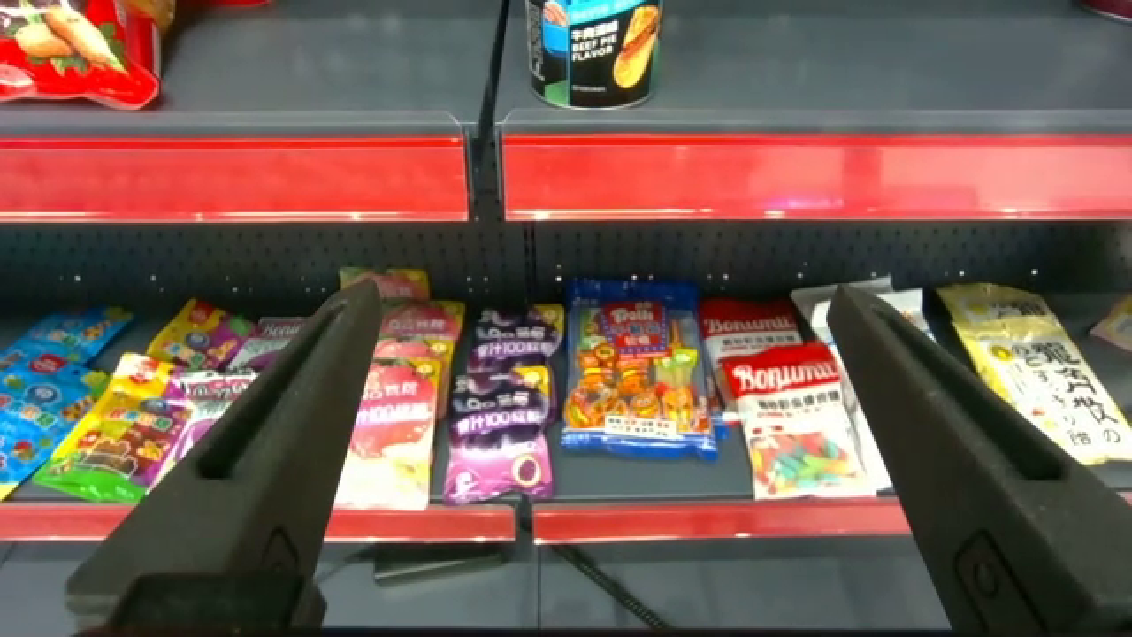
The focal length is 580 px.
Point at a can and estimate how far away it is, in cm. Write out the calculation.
Pixel: (591, 36)
Endpoints: (529, 53), (657, 53)
Size in the image = 657 - 529 = 128 px
Actual size ≈ 6.1 cm
Depth = focal length · actual size / size in the image = 580 · 6.1 / 128 = 27.6 cm
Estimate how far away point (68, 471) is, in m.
0.614
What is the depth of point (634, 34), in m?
0.261
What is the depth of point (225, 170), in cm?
28.2
